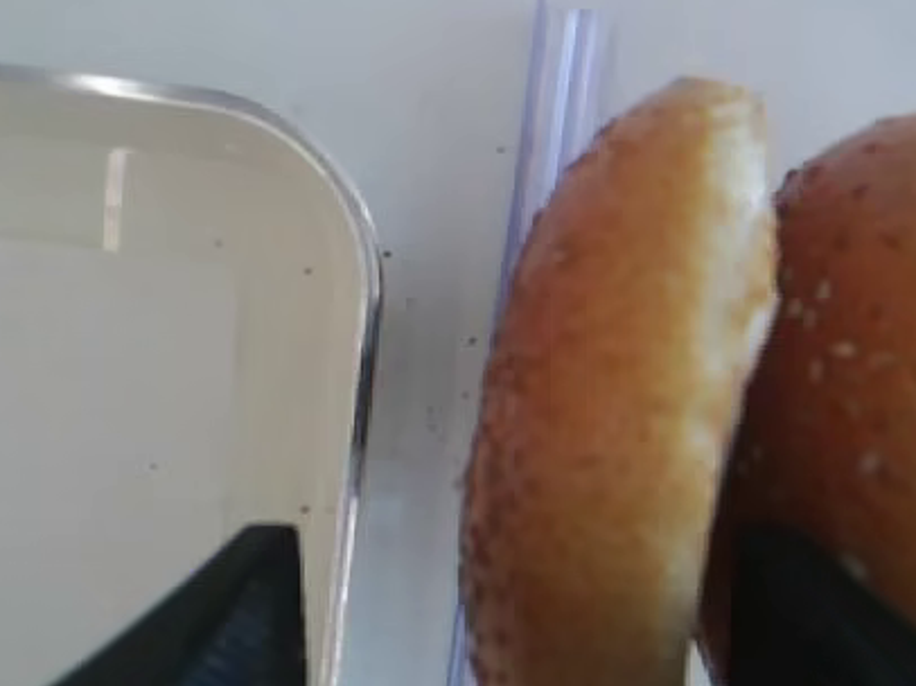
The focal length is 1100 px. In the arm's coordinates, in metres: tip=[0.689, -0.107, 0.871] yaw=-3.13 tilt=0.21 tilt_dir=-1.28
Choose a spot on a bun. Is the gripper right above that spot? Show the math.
Bun: pixel (641, 292)
Where the gripper would land: (516, 597)
Gap right in the picture ≈ 0.011 m
Gap up in the picture ≈ 0.036 m
Picture right, in the arm's axes = (cos(yaw), sin(yaw)) = (cos(-3.13), sin(-3.13)) = (-1.000, -0.012)
Picture up, in the arm's axes = (-sin(yaw), cos(yaw)) = (0.012, -1.000)
Move = gap right × picture right + gap up × picture up = 0.011 × (-1.000, -0.012) + 0.036 × (0.012, -1.000) = (-0.011, -0.036) m
New position = tip + move = (0.689, -0.107) + (-0.011, -0.036) = (0.678, -0.143) m
Length of the move = √((-0.011)² + (-0.036)²) = 0.038 m
Lined up (within 0.02 m)? 0.038 ≥ 0.02, so no
